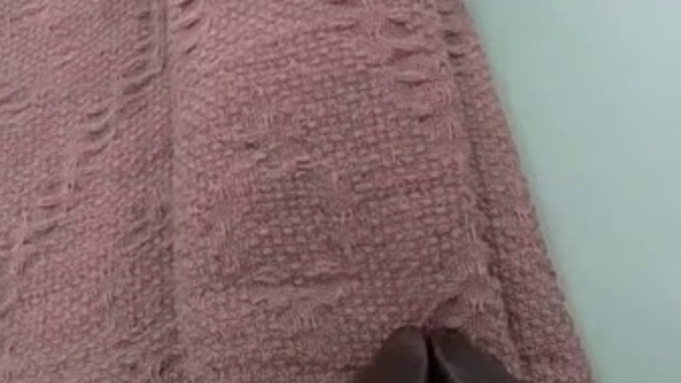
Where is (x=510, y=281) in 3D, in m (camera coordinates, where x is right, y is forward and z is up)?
(0.031, 0.118, -0.017)

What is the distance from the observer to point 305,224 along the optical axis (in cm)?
12.2

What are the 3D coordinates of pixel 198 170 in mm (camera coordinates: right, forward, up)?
(-28, 130, 4)

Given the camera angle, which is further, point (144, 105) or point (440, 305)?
point (144, 105)

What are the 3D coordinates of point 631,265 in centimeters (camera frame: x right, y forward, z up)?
(5.7, 12.5, -1.4)

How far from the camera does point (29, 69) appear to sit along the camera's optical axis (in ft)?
0.562

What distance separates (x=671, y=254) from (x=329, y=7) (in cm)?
8.5

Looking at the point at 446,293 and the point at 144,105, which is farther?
the point at 144,105

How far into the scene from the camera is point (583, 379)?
110mm

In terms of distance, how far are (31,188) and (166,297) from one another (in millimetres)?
46

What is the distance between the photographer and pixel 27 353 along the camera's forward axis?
13.6cm

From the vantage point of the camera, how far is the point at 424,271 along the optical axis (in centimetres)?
11.6

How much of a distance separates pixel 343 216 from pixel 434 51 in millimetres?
39

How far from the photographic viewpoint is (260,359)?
114 millimetres

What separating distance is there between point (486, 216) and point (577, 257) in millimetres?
21

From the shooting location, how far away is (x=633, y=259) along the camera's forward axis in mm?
126

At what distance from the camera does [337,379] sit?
0.111m

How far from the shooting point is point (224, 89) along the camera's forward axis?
0.445 feet

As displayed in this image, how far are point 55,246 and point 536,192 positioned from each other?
10.6cm

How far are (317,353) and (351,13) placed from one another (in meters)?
0.069
